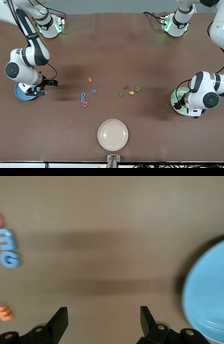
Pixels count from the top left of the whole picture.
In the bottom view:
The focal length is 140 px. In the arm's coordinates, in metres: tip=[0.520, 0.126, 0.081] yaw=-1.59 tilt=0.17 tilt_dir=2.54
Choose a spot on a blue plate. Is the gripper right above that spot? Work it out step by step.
Blue plate: pixel (206, 305)
Spot straight below the gripper: (110, 281)
Gap right in the picture ≈ 0.173 m
Gap up in the picture ≈ -0.044 m
Picture right, in the arm's axes = (cos(yaw), sin(yaw)) = (cos(-1.59), sin(-1.59)) = (-0.019, -1.000)
Picture up, in the arm's axes = (-sin(yaw), cos(yaw)) = (1.000, -0.019)
Move = gap right × picture right + gap up × picture up = 0.173 × (-0.019, -1.000) + (-0.044) × (1.000, -0.019) = (-0.047, -0.172) m
Goal = tip + move = (0.520, 0.126) + (-0.047, -0.172) = (0.473, -0.046) m
Distance to move = √((-0.047)² + (-0.172)²) = 0.178 m
Lined up (within 0.02 m)? 0.178 ≥ 0.02, so no
